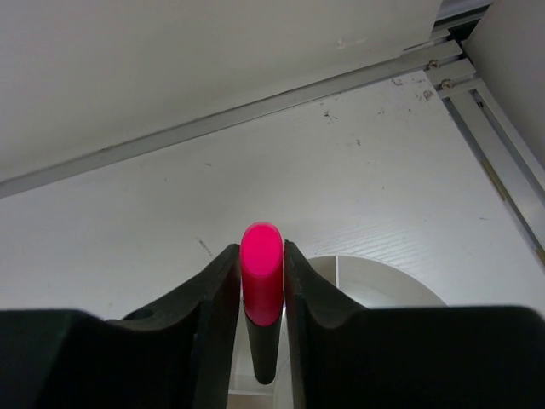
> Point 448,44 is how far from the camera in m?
The camera is 0.370 metres from point 448,44.
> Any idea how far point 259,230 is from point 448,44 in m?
About 0.361 metres.
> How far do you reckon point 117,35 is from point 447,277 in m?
Roughly 0.326 metres in a straight line.
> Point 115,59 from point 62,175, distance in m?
~0.154 metres
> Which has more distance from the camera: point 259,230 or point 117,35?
Point 117,35 is further.
